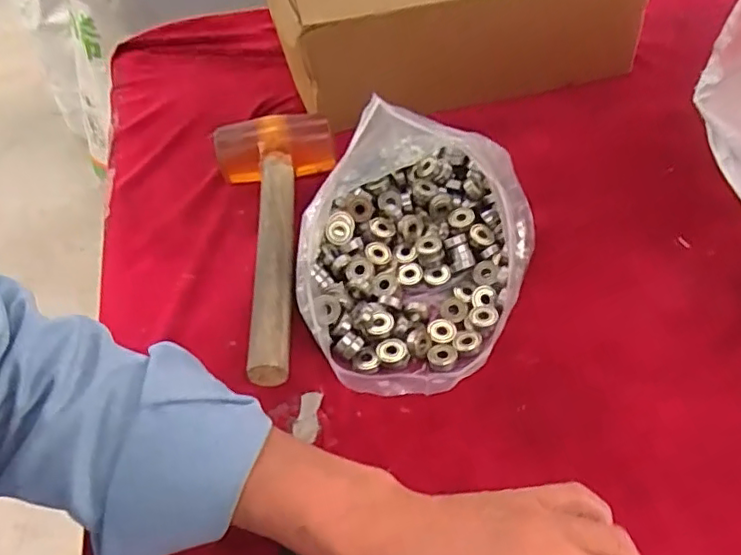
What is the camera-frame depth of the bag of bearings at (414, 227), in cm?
44.0
